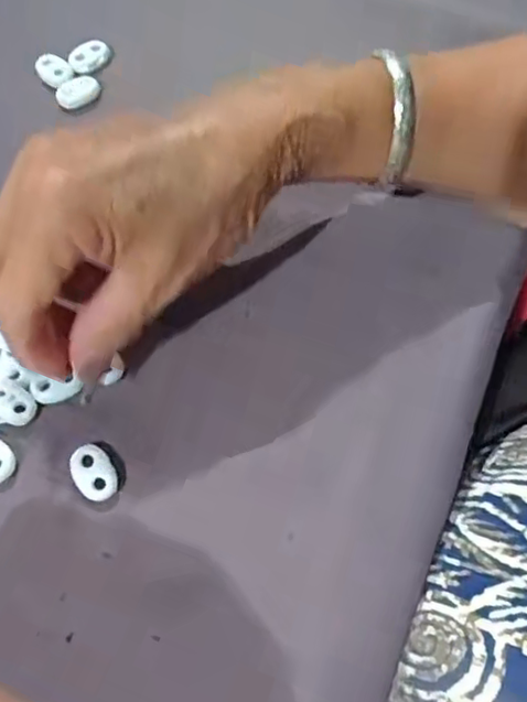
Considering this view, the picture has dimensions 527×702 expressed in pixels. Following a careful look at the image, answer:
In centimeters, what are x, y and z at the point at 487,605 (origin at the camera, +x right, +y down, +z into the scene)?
(8.1, 9.2, 24.5)

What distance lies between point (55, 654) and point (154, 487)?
0.068 meters

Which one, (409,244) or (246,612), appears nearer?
(246,612)

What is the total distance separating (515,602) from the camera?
23.5 cm

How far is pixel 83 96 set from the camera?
13.34 inches

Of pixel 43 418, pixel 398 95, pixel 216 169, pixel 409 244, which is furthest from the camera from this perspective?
pixel 409 244

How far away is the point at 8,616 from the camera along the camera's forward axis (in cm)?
24.8

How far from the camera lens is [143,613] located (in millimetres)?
251

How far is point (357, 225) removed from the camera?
324 millimetres

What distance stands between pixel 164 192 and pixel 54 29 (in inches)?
19.08

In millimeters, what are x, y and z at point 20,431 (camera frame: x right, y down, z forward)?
(-100, 33, 276)

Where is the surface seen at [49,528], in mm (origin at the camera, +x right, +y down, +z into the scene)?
(-83, 68, 260)

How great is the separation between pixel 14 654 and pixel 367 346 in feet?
0.600

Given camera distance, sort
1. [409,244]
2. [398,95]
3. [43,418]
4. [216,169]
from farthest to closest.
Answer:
[409,244] → [43,418] → [398,95] → [216,169]

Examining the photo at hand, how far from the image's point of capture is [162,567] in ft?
0.846

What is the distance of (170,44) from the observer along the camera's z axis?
2.096ft

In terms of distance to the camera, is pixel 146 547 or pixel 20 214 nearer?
pixel 20 214

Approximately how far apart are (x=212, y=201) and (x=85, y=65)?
0.176m

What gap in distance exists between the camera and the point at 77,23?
0.612 meters

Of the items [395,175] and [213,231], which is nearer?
[213,231]

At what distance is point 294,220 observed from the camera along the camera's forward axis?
319mm

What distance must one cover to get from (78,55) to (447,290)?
0.226 meters

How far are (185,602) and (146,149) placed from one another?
6.47 inches
